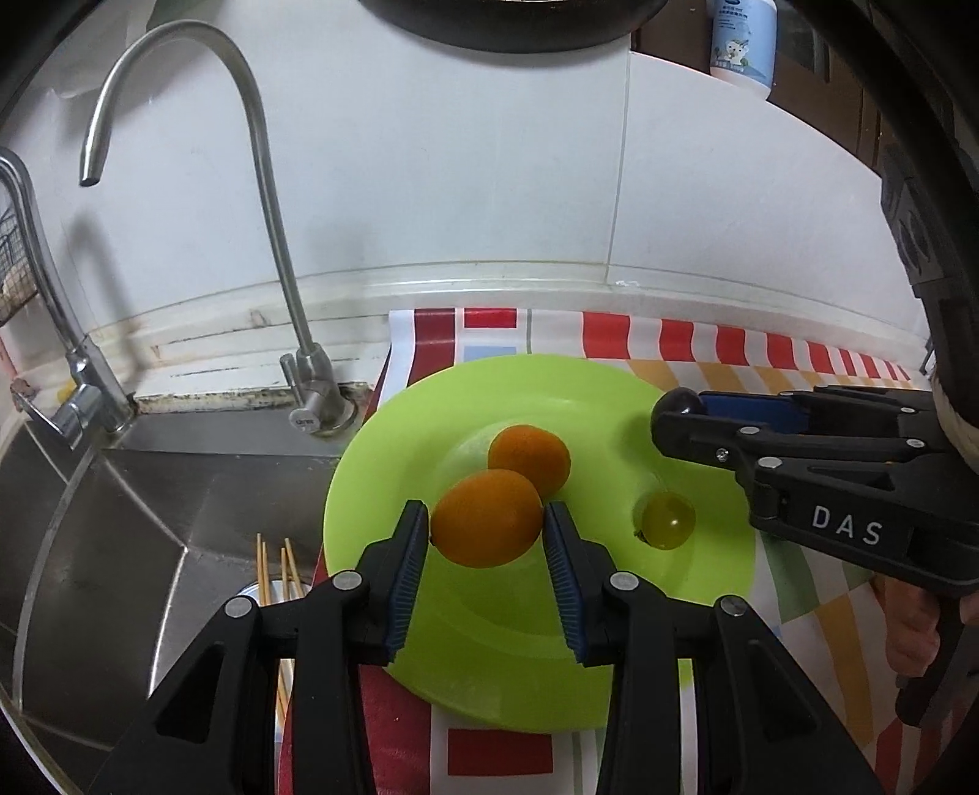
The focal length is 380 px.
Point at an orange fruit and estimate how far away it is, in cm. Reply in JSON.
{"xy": [487, 520], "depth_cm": 10.7}
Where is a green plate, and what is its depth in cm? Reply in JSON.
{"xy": [484, 652], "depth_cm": 12.8}
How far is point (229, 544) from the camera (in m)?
0.189
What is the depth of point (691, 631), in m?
0.060
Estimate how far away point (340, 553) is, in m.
0.152
